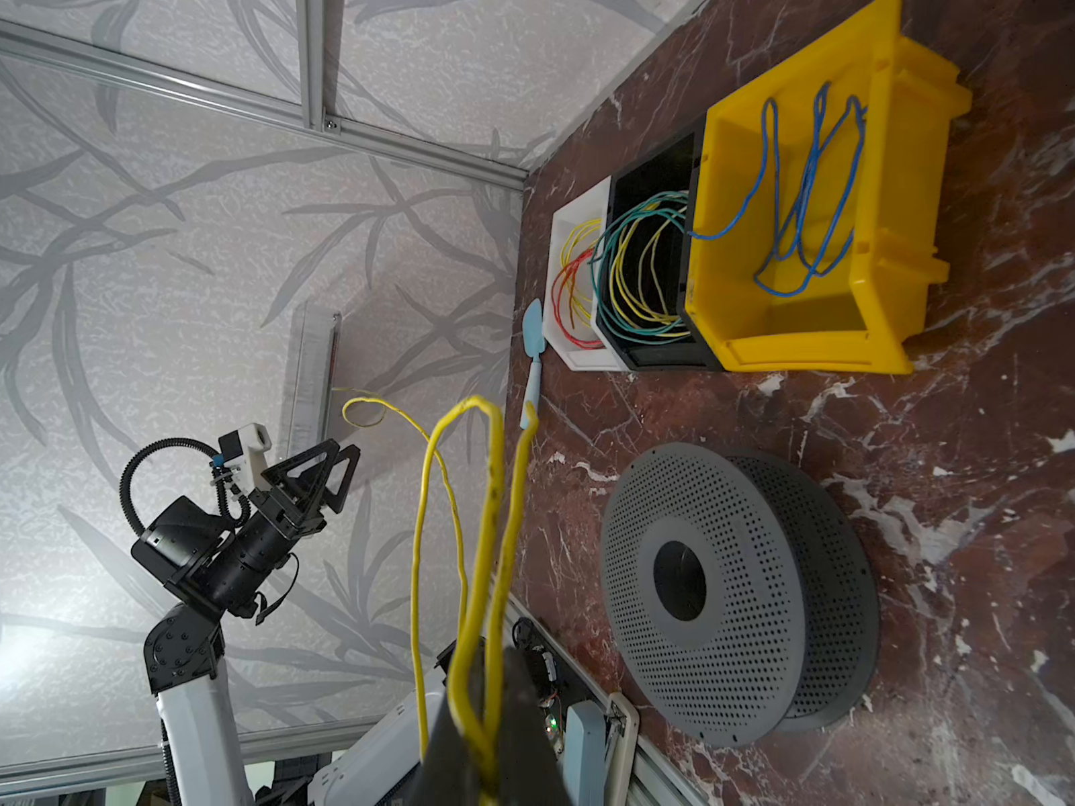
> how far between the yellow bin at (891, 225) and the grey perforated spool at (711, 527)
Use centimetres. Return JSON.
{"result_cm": 19.9}
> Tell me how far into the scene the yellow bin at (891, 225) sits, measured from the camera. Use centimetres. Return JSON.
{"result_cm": 24.2}
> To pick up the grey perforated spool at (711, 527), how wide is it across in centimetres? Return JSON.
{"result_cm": 20.1}
